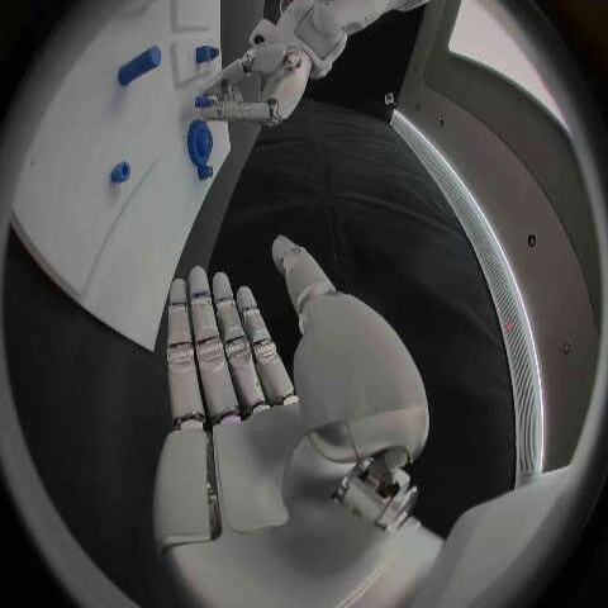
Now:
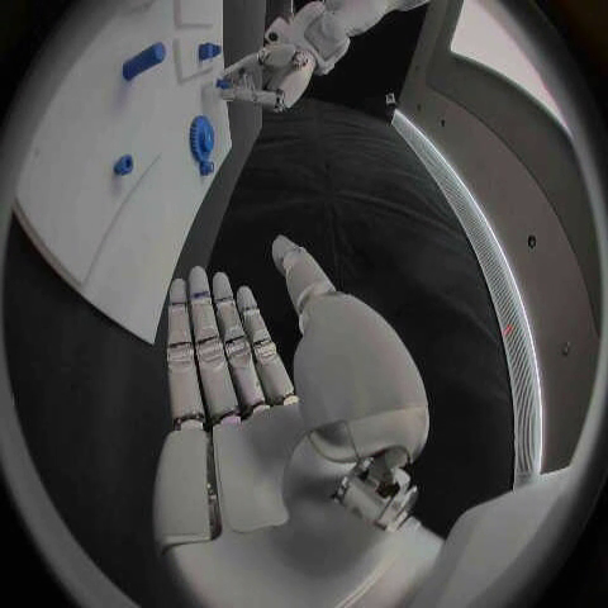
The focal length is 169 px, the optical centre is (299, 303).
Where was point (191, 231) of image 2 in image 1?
[191, 233]
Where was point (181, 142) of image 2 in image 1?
[179, 146]
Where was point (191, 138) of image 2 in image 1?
[189, 142]
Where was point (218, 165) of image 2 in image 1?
[217, 167]
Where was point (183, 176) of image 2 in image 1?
[182, 179]
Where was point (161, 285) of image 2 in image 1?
[161, 287]
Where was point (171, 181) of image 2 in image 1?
[171, 185]
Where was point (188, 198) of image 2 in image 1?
[187, 201]
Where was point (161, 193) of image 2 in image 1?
[161, 196]
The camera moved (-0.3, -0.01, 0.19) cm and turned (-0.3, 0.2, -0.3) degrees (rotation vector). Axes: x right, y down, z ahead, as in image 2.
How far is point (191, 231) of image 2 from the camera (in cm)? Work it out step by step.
In image 1: (191, 233)
Lens distortion: too large to triangulate
Depth ≈ 23.8 cm
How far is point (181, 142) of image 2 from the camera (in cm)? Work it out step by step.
In image 1: (179, 146)
Lens distortion: too large to triangulate
Depth ≈ 15.3 cm
